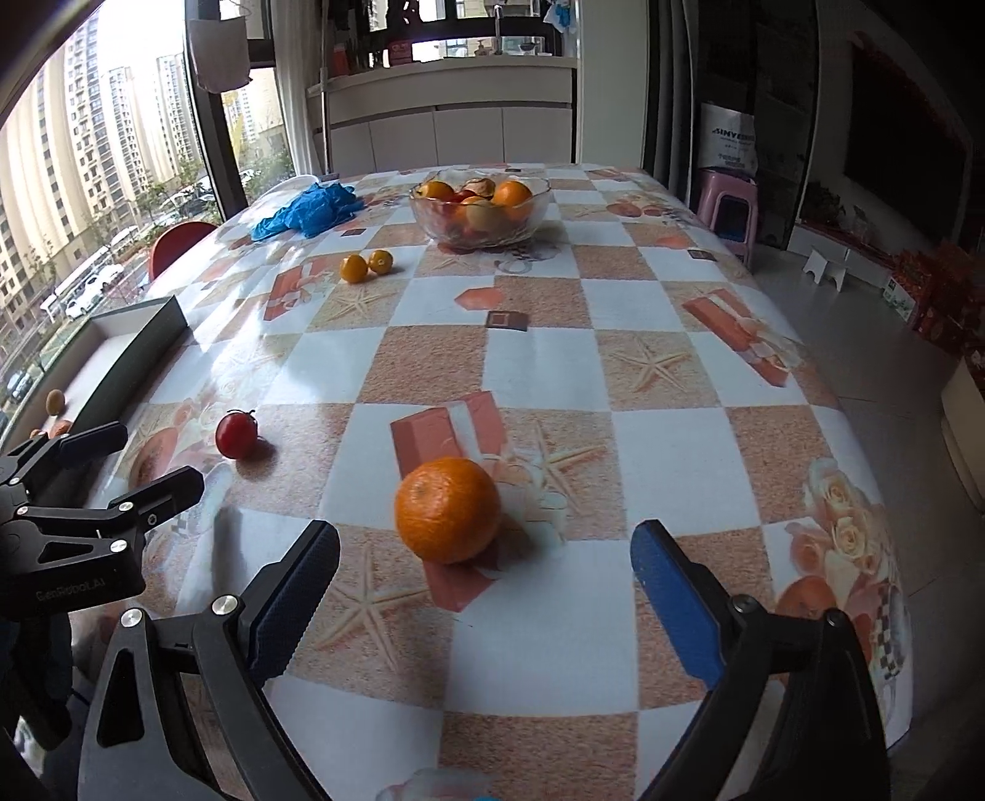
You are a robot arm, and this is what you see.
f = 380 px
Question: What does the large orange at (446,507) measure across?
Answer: 35 millimetres.

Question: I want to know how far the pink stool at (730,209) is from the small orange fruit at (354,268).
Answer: 1723 millimetres.

